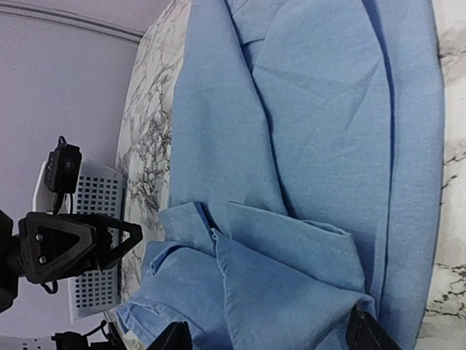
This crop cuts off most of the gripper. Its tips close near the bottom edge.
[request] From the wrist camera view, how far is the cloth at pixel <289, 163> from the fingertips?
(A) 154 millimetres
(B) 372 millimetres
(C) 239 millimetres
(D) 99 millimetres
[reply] D
